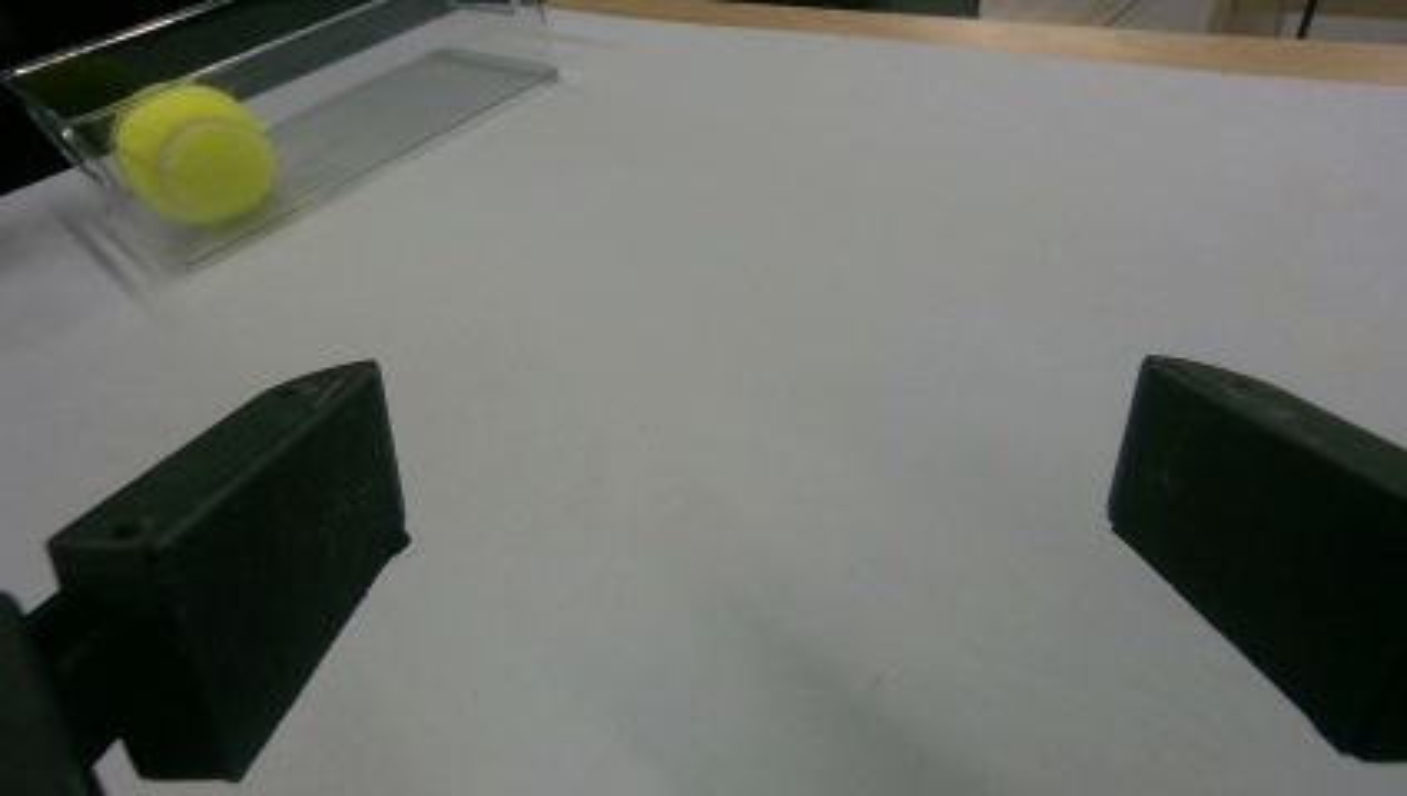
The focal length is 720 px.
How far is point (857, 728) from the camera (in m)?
0.150
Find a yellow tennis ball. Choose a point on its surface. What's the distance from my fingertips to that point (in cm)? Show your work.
Where the fingertips would meet: pixel (759, 439), depth ~ 11.2 cm
Yellow tennis ball: pixel (197, 150), depth ~ 34.0 cm
Ahead = object depth - fingertip depth = 34.0 - 11.2 = 22.8 cm
Right of the fingertips ~ -24.9 cm
Down from the fingertips ~ -12.4 cm
Straight-line distance = sqrt(ahead**2 + right**2 + down**2) = sqrt(22.8**2 + (-24.9)**2 + (-12.4)**2) = 36.0 cm
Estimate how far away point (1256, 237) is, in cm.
23.9
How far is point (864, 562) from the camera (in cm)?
17.8
